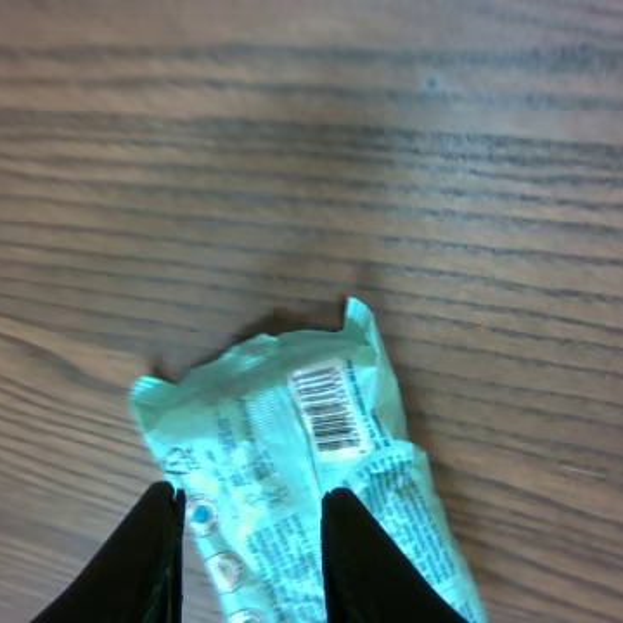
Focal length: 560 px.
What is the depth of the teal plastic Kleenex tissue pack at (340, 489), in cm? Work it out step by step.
Physical size ≈ 7.4 cm
Endpoints: (198, 543), (426, 457)
Size in pixels = √((426 − 198)² + (543 − 457)²) = 244 px
Distance = focal length × physical size / size in pixels = 560 × 7.4 / 244 = 17.0 cm
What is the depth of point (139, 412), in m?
0.179
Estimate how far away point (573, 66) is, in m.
0.152
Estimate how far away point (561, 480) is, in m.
0.175
